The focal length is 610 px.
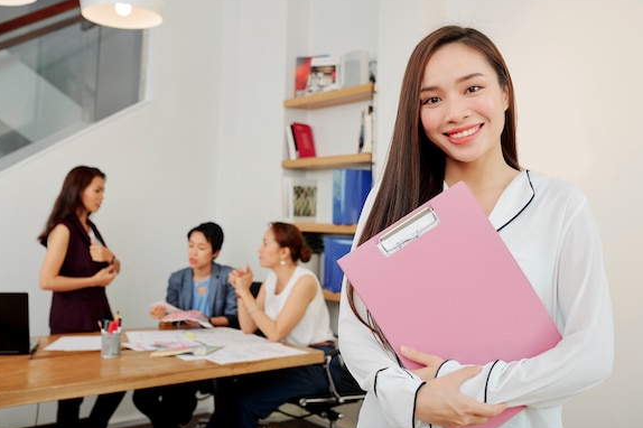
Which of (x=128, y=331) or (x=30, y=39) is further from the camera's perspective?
(x=30, y=39)

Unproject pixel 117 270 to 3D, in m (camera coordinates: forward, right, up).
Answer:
(3.56, -1.19, -0.33)

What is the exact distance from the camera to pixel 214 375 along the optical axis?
247 cm

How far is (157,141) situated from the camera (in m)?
4.70

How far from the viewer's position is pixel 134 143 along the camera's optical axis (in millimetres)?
4557

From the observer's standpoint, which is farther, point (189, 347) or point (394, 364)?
point (189, 347)

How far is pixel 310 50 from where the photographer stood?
15.4ft

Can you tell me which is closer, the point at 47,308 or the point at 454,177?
the point at 454,177

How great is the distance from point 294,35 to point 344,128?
855 millimetres

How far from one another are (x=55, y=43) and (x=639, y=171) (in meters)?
3.97

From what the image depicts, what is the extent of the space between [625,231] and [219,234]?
7.44 ft

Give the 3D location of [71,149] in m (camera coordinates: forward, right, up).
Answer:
(4.21, -1.73, 0.44)

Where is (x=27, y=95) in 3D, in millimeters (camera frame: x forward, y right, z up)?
(4359, -2101, 845)

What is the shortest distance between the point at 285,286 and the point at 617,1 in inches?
86.1

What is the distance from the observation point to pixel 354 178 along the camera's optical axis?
3934 mm

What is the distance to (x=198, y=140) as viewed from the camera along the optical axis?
4.98m

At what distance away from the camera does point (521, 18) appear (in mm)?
3142

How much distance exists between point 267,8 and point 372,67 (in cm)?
120

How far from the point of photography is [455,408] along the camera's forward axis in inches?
38.5

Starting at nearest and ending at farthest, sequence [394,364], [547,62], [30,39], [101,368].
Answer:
1. [394,364]
2. [101,368]
3. [547,62]
4. [30,39]

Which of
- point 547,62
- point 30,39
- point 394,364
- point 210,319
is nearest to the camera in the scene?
point 394,364

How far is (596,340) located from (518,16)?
258cm

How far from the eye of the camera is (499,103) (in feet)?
3.82
